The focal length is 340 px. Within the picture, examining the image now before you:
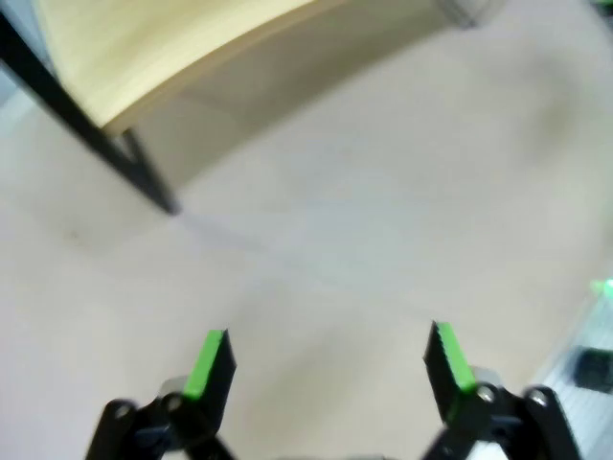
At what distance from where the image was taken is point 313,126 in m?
0.344

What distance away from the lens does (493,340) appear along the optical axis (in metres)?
0.350

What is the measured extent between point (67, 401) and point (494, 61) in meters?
0.681

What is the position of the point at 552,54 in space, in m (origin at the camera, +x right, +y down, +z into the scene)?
(0.426, -0.346, 0.442)

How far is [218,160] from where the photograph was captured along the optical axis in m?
0.323

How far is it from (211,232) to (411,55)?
0.323 meters

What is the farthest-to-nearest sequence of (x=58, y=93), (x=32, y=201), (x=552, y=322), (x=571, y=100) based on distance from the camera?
(x=571, y=100), (x=552, y=322), (x=32, y=201), (x=58, y=93)

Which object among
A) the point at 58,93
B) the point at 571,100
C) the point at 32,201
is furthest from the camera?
the point at 571,100

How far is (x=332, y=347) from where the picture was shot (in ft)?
1.044

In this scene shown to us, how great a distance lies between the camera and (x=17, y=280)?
0.886ft

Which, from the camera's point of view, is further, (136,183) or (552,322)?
(552,322)

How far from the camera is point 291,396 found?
12.01 inches

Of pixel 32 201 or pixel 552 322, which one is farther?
pixel 552 322

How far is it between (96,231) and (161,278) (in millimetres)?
85

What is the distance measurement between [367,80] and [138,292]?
1.090 ft

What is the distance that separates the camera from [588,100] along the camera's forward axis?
0.446 meters

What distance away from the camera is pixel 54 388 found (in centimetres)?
26.1

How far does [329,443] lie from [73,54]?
14.76 inches

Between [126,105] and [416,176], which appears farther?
[416,176]

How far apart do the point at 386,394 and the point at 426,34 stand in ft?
1.471

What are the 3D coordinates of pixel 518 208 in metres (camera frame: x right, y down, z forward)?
(0.255, -0.049, 0.377)

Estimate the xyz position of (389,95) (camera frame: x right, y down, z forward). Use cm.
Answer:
(8.7, -17.5, 36.4)

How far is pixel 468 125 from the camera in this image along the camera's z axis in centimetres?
37.8
